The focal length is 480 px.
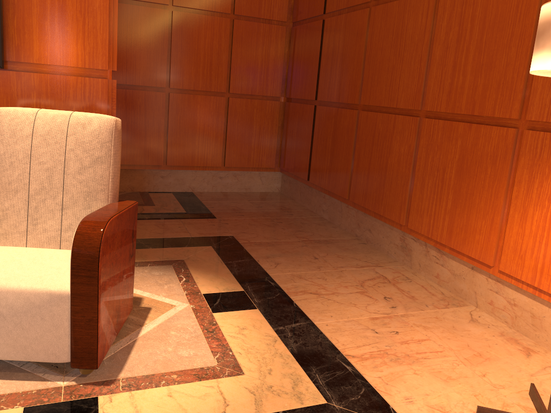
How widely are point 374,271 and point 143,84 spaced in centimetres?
297

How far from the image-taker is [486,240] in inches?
104

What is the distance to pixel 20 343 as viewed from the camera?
1.76m

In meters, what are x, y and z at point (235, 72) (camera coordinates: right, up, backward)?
(-0.42, 1.22, -5.06)

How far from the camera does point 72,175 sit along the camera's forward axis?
2083mm

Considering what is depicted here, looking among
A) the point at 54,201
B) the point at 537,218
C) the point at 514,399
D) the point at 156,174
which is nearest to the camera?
the point at 514,399

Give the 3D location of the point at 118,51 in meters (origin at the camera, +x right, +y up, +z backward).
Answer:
(-1.52, 1.32, -4.61)

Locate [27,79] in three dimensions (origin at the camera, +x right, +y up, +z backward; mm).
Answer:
(-1285, 557, -2468)

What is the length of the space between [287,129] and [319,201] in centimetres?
103

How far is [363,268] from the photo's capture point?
3260 millimetres

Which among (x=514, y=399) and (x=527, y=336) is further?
(x=527, y=336)

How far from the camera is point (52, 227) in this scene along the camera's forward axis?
6.85ft

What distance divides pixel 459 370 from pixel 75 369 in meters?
1.60

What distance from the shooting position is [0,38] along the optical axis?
233 cm

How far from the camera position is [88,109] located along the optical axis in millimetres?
2603

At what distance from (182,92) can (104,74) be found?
234 centimetres

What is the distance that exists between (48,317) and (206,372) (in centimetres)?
64

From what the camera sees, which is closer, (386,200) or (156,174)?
(386,200)

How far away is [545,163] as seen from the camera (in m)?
2.30

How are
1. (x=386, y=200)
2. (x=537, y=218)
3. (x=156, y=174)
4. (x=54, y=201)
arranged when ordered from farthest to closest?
(x=156, y=174), (x=386, y=200), (x=537, y=218), (x=54, y=201)

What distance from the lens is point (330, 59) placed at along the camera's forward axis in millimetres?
4351

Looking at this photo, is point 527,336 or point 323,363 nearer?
point 323,363

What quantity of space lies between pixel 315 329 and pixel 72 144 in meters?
1.42
